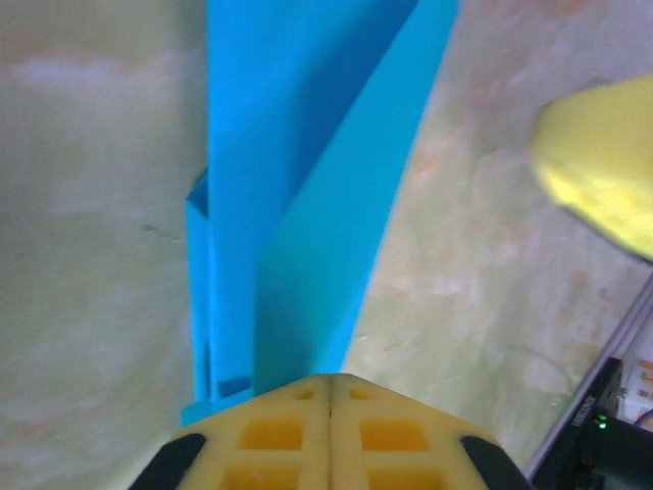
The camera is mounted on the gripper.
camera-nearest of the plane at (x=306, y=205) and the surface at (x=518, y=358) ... The plane at (x=306, y=205).
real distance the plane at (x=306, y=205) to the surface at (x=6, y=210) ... 5.1cm.
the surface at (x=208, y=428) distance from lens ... 6.7cm.
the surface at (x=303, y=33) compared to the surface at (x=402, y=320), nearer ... The surface at (x=303, y=33).
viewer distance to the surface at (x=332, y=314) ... 8.5cm.
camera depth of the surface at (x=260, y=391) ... 7.8cm.
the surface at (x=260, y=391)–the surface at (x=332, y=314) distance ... 2.1cm.
